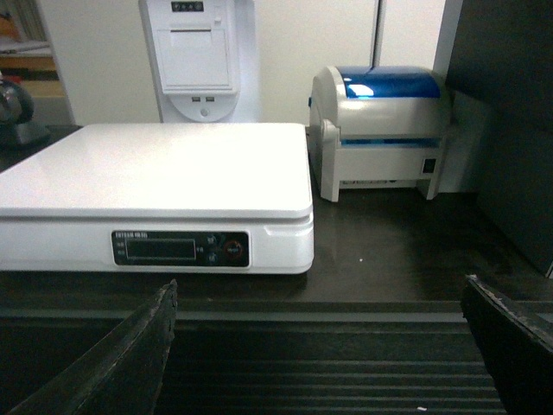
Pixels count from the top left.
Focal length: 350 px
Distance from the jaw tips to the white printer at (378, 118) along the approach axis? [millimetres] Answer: 381 mm
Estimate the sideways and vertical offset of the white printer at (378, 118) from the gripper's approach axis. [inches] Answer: right by 4.3 in; down by 1.9 in
